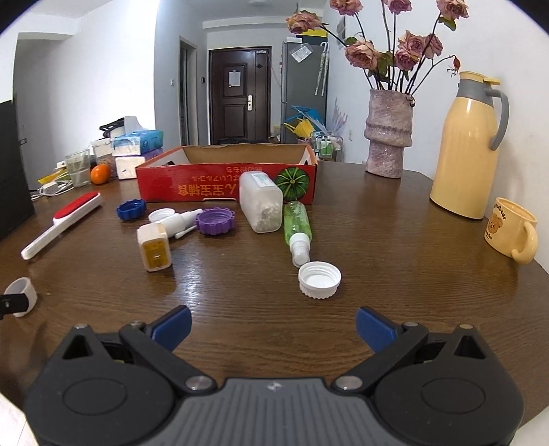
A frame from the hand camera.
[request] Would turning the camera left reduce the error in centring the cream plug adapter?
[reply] yes
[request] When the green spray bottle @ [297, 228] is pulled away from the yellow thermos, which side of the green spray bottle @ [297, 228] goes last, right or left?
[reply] right
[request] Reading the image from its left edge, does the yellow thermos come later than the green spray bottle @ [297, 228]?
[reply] yes
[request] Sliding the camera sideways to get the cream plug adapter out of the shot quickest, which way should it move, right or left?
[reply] right
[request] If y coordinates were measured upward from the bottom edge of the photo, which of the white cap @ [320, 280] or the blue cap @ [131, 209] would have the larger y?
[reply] the blue cap
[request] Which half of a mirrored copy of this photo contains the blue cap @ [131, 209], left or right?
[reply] right
